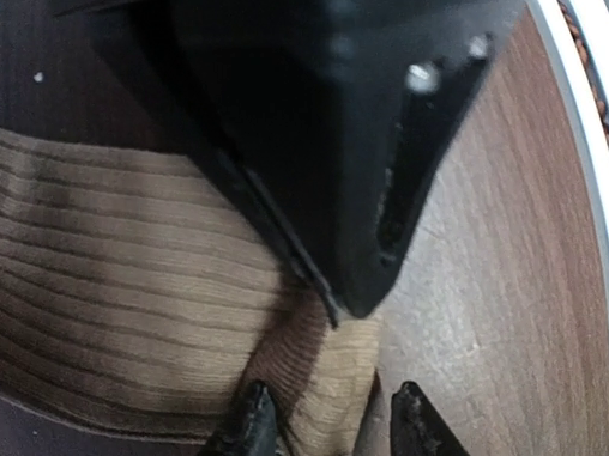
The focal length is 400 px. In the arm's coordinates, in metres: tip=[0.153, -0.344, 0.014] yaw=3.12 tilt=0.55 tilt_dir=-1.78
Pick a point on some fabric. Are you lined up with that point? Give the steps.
Fabric: pixel (108, 296)
Spot straight below the gripper: (332, 400)
Offset right in the image ≈ -0.059 m
Offset up in the image ≈ 0.025 m
Image right, in the arm's axes = (cos(yaw), sin(yaw)) = (cos(3.12), sin(3.12)) = (-1.000, 0.022)
Image up, in the arm's axes = (-sin(yaw), cos(yaw)) = (-0.022, -1.000)
Move = offset right × image right + offset up × image up = -0.059 × (-1.000, 0.022) + 0.025 × (-0.022, -1.000) = (0.058, -0.026) m
Target = tip + move = (0.153, -0.344) + (0.058, -0.026) = (0.211, -0.370) m
Length of the move = √(0.058² + (-0.026)²) = 0.064 m
Lined up (within 0.02 m)? 0.064 ≥ 0.02, so no
